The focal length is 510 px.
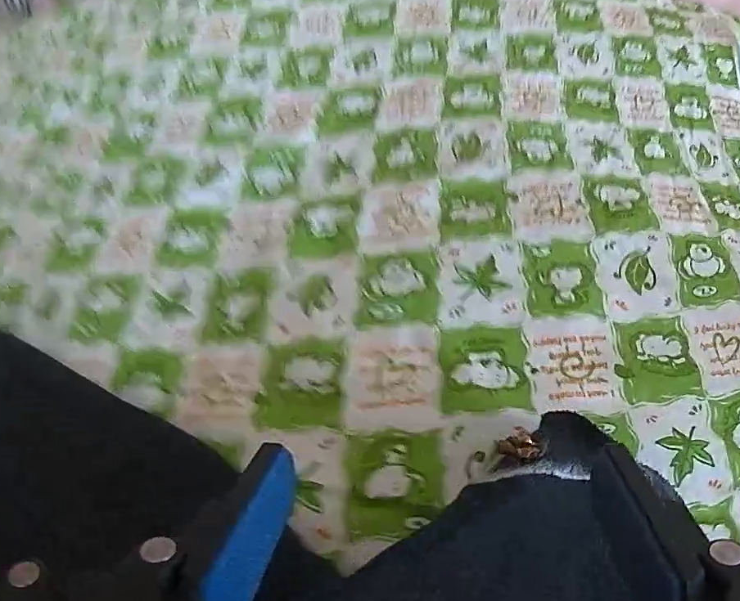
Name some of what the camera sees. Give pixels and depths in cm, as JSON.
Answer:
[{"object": "green-and-white checked sheet", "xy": [529, 238], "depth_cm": 24.3}]

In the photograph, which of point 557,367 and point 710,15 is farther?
point 710,15

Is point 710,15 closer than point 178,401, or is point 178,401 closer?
point 178,401

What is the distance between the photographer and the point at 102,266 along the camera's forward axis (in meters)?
0.266

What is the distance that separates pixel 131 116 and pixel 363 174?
7.83 inches

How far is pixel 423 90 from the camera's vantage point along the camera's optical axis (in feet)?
1.030

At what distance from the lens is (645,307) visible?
0.692 feet

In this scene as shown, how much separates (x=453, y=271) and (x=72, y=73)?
382 millimetres

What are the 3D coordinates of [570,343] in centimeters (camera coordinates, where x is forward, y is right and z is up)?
(20.6, 8.7, -1.9)

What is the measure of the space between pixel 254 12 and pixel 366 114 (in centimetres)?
15.8

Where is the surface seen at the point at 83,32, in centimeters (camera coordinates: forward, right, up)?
(37.8, -28.5, 25.6)

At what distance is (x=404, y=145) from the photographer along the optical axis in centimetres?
29.4

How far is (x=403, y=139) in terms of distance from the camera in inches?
11.68

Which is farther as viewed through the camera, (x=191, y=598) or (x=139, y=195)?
(x=139, y=195)

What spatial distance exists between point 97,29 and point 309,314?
1.247 feet

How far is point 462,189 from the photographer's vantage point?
0.267m

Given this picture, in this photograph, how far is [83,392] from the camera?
0.688 feet

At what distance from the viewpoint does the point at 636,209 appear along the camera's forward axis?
24.3cm
